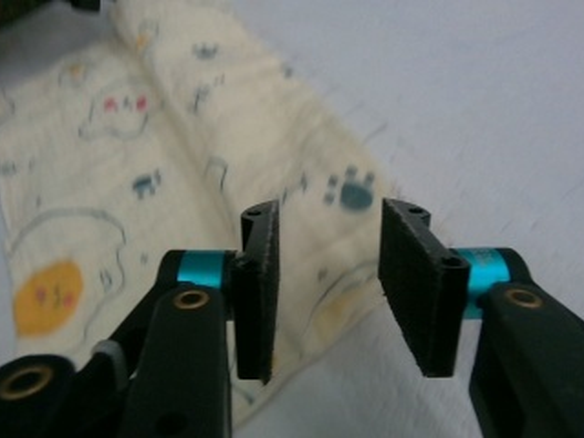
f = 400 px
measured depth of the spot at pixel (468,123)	177 mm
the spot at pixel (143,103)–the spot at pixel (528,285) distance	234 mm
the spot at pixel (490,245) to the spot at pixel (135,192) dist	165 mm
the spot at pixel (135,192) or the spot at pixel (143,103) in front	The spot at pixel (135,192)
